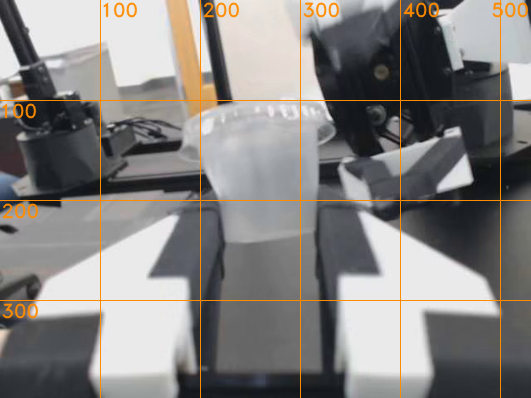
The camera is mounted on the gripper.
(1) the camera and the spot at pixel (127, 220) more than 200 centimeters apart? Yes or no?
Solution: yes
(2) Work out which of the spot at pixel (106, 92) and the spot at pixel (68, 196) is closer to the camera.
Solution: spot at pixel (68, 196)
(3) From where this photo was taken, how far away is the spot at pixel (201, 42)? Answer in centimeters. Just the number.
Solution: 430.2
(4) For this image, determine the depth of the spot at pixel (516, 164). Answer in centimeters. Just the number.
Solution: 57.5
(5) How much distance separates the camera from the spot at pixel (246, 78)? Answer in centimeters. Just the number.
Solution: 88.4
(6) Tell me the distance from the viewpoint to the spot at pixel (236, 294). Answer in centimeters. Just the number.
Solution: 42.6
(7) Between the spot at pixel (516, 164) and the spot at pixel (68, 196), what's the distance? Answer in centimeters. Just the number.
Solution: 56.4
